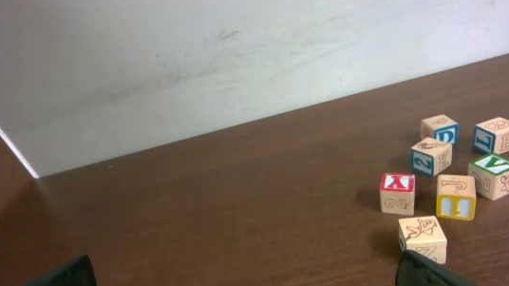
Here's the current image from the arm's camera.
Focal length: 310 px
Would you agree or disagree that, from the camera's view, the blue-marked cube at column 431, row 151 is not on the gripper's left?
Agree.
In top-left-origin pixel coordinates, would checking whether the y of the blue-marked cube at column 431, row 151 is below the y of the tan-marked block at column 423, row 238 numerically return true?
Yes.
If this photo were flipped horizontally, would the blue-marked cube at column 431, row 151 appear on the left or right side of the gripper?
Left.
